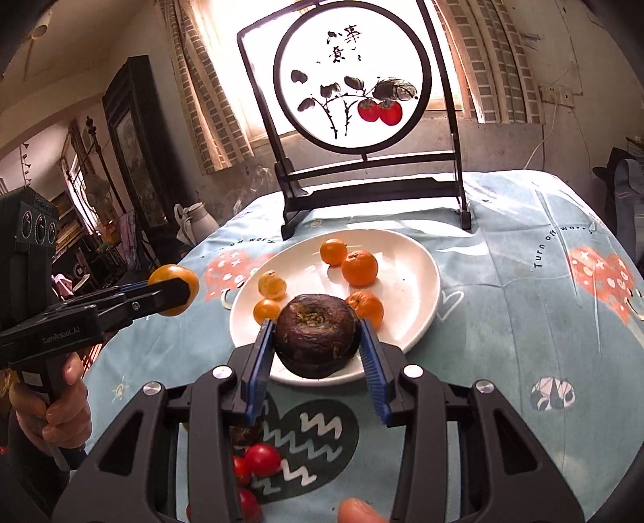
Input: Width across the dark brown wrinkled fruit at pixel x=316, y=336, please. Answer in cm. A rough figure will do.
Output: The dark brown wrinkled fruit at pixel x=316, y=336: about 4 centimeters.
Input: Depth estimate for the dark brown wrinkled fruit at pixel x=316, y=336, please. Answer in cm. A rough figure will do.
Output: The dark brown wrinkled fruit at pixel x=316, y=336 sits about 10 centimeters away.
